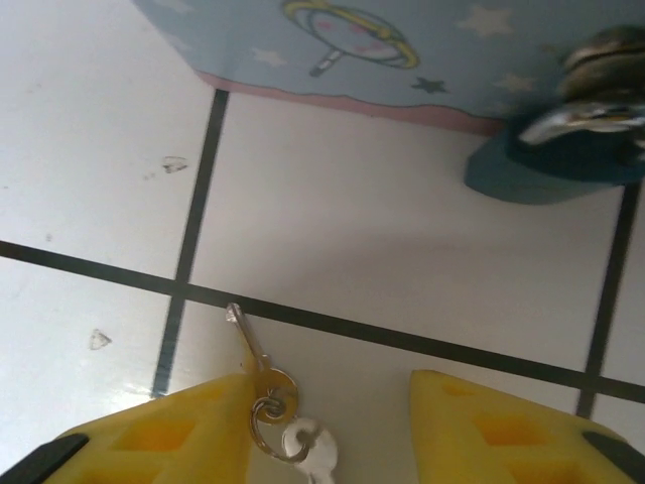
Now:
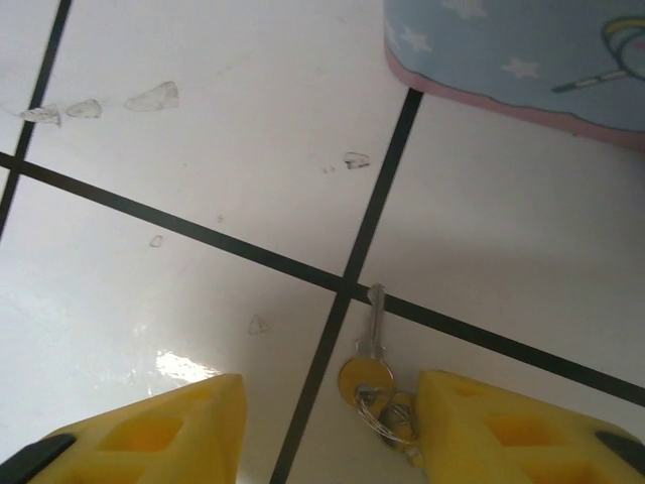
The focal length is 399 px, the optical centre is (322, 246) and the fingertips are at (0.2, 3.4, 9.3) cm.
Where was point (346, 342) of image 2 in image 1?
[187, 344]
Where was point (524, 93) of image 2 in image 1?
[296, 81]
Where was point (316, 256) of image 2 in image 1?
[147, 262]
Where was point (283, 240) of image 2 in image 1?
[114, 251]
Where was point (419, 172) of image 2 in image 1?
[235, 168]
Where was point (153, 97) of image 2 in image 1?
out of view
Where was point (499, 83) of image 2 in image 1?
[272, 74]
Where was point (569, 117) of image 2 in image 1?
[348, 99]
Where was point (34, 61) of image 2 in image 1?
out of view
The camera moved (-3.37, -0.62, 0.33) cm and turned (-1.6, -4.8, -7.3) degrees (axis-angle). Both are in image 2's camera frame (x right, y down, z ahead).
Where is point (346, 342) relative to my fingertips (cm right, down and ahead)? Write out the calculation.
Same point in image 1: (187, 344)
Lens distortion: small
Without the rotation = (187, 344) rotated by (1.6, 4.8, 7.3) degrees = (214, 315)
Disparity in x = 214 - 346 = -132 px
Pixels from centre = 214 - 322 = -108 px
Depth = (focal length * move right - pixels from centre * move ahead) / disparity = (399 * (-3.37) - (-108) * 0.33) / (-132) = (-1344.63 - (-35.64)) / (-132) = -1308.99 / (-132) = 9.9 cm
Right of the camera = (x - centre x) * depth / focal length = (346 - 322) * 9.9 / 399 = 0.6 cm
Down from the camera = (y - centre y) * depth / focal length = (342 - 246) * 9.9 / 399 = 2.4 cm
From the fingertips = (right, down, depth) - fingertips = (0.6, 2.4, 9.9) - (0.2, 3.4, 9.3) = (0.4, -1.0, 0.6) cm
Between the fingers? maybe
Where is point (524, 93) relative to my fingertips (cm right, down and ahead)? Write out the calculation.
Same point in image 1: (296, 81)
Lens distortion: small
Without the rotation = (296, 81) rotated by (1.6, 4.8, 7.3) degrees = (351, 68)
Disparity in x = 351 - 524 = -173 px
Pixels from centre = 351 - 322 = 29 px
Depth = (focal length * move right - pixels from centre * move ahead) / disparity = (399 * (-3.37) - 29 * 0.33) / (-173) = (-1344.63 - 9.57) / (-173) = -1354.2 / (-173) = 7.8 cm
Right of the camera = (x - centre x) * depth / focal length = (524 - 322) * 7.8 / 399 = 3.9 cm
Down from the camera = (y - centre y) * depth / focal length = (93 - 246) * 7.8 / 399 = -3.0 cm
From the fingertips = (right, down, depth) - fingertips = (3.9, -3.0, 7.8) - (0.2, 3.4, 9.3) = (3.7, -6.4, -1.5) cm
Between the fingers? no
